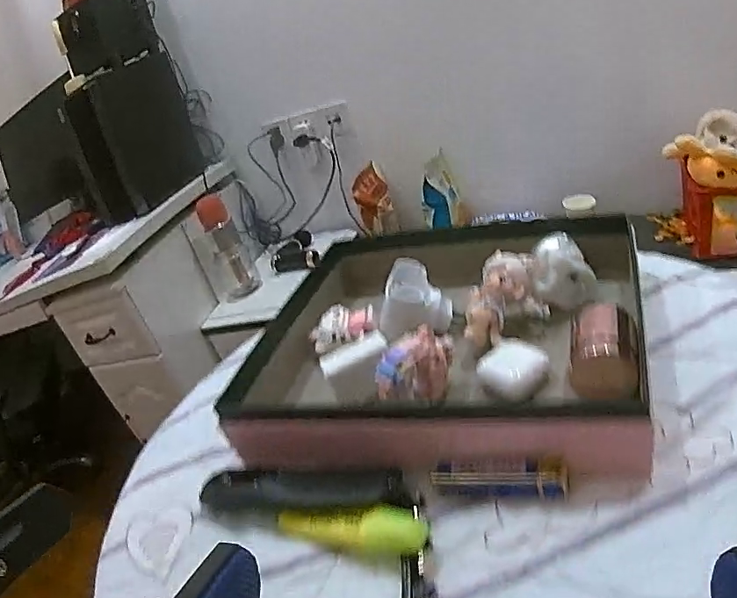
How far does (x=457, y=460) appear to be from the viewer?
0.306 metres

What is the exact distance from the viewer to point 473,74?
1.166 meters

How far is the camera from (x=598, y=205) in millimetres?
1227

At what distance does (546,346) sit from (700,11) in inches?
40.10

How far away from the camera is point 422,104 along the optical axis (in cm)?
124.7

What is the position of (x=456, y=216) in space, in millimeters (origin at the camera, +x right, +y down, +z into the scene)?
(199, -195, 1253)

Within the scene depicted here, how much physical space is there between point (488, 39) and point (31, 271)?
4.335ft

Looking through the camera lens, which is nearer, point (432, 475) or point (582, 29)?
point (432, 475)

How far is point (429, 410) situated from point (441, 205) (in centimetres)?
95.7

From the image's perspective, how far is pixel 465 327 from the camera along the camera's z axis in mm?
439

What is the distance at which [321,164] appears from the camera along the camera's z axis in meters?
1.395

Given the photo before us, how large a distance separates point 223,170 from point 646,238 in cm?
109.0

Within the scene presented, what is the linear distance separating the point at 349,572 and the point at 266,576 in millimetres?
55

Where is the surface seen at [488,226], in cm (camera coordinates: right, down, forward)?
(10.5, -6.6, 47.3)

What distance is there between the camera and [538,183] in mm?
1254

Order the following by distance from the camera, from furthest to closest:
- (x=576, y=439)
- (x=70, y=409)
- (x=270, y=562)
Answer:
(x=70, y=409)
(x=270, y=562)
(x=576, y=439)

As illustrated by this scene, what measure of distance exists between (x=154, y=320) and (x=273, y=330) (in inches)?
32.75

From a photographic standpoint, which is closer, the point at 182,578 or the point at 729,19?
the point at 182,578

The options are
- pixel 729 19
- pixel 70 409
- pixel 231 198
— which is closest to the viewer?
pixel 729 19

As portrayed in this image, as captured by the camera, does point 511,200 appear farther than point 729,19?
Yes

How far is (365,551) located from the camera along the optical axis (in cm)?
28.6

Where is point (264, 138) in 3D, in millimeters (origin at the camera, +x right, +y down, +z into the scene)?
(-289, -435, 1407)

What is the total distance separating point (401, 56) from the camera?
1197 millimetres
